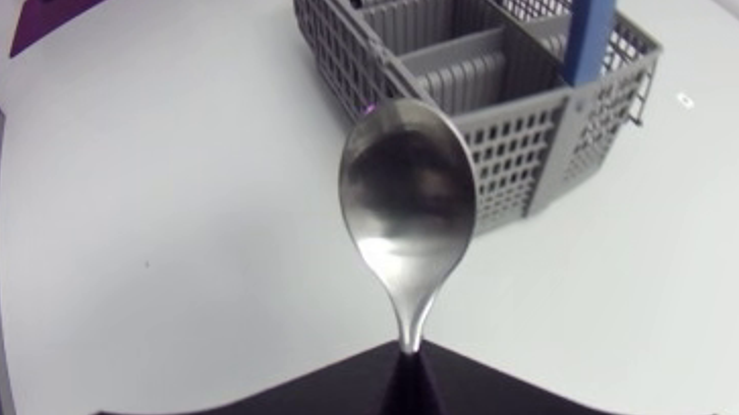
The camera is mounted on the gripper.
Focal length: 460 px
**Work out how far the cutlery basket at pixel x=475, y=37 is from the camera's viewpoint. Tell me briefly.**
Depth: 23.2 centimeters.

**Distance between the spot at pixel x=82, y=247 and the cutlery basket at pixel x=475, y=37 please
Tell me briefly.**
The distance is about 31.3 centimeters.

**Estimate how far from the lens the spot at pixel x=294, y=369 is. Tell me briefly.**
Looks like 25.0 centimeters.

**Depth comparison between the spot at pixel x=332, y=102 and the spot at pixel x=733, y=342: which is farther? Tell me briefly.**
It would be the spot at pixel x=332, y=102.

**Distance from camera: which is greater, the spot at pixel x=82, y=247 or the spot at pixel x=544, y=287? Tell me briefly.**
The spot at pixel x=82, y=247.

**camera to the spot at pixel x=222, y=361 distance pls
Tell me briefly.**
Roughly 25.5 centimeters.

